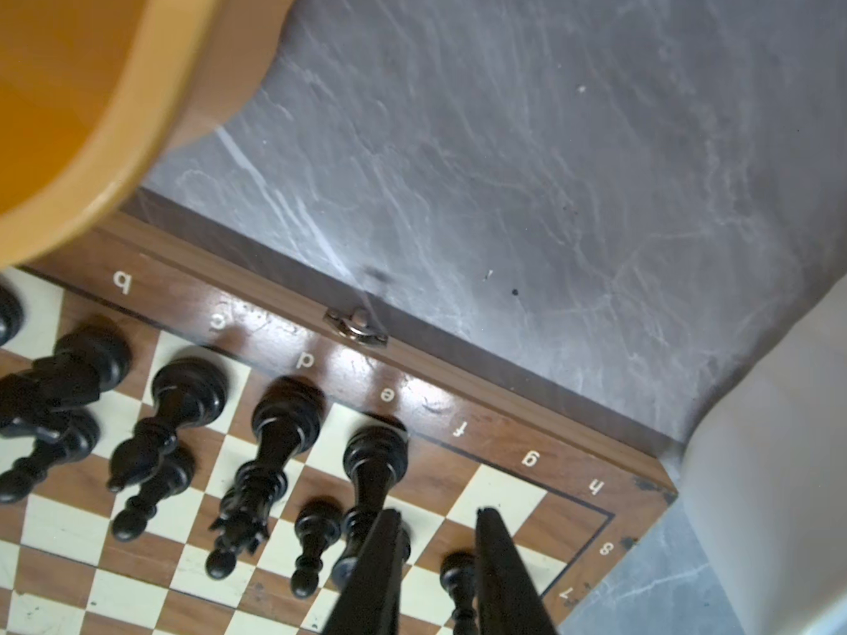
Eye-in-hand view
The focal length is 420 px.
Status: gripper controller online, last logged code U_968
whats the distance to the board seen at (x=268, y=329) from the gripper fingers About 65 millimeters
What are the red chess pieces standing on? The pieces are black, on a chessboard.
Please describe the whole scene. A wooden chessboard with dark pieces sits on a grey, marble-patterned surface. Part of an orange container is at the upper left, and a white object is at the right edge. Two dark gripper fingers reach in from the bottom.
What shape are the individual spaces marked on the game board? The spaces are square.
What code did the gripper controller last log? U_968
